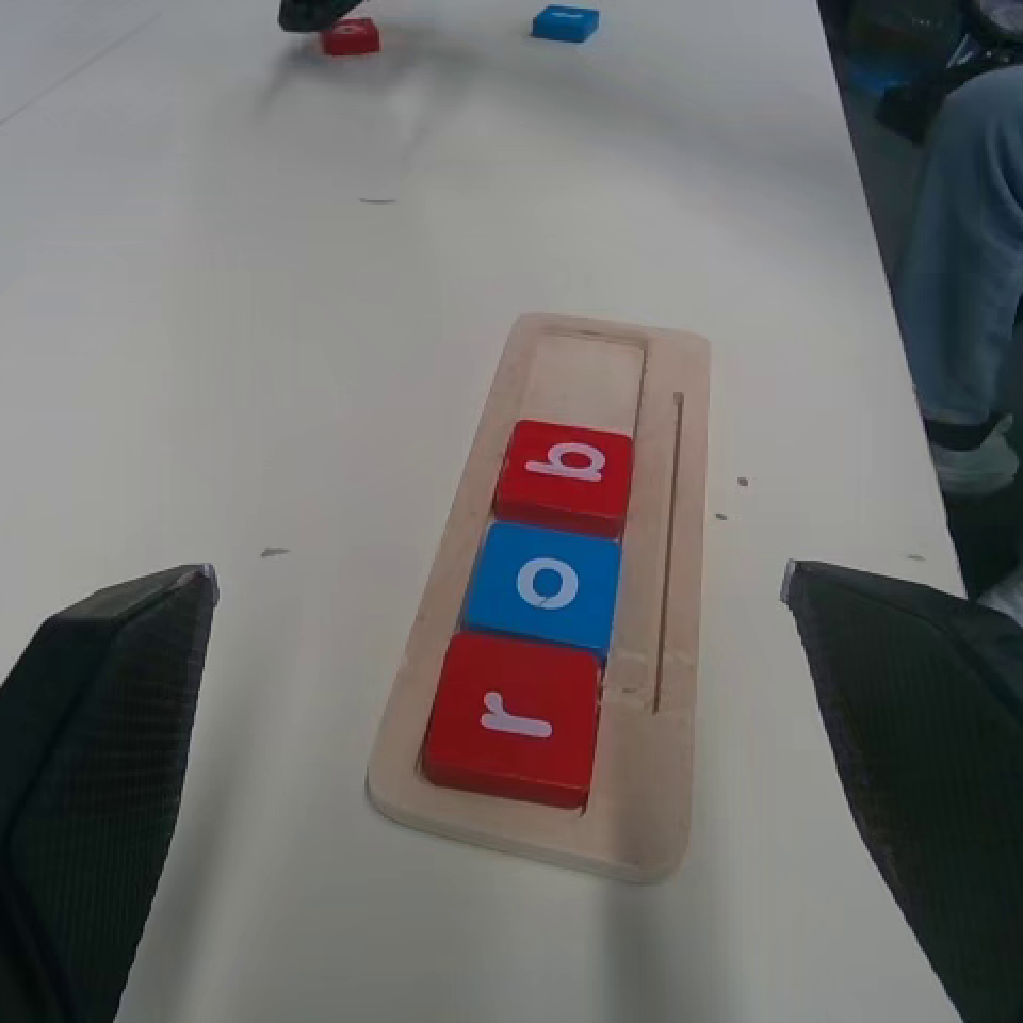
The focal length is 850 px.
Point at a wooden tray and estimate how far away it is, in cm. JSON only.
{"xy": [597, 374], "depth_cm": 25.5}
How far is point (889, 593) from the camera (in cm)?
8.4
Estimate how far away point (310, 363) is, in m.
0.27
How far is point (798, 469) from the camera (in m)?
0.23
